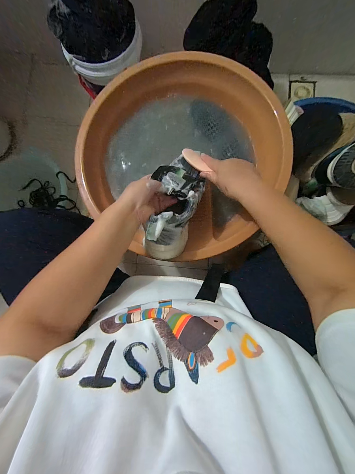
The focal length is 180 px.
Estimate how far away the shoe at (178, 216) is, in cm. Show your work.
Edges: (181, 154), (167, 260)
Real size across the line of sight ≈ 21.2 cm
Apparent size = √((181 - 167)² + (260 - 154)²) = 107 px
Distance = focal length · real size / apparent size = 180 · 21.2 / 107 = 35.7 cm
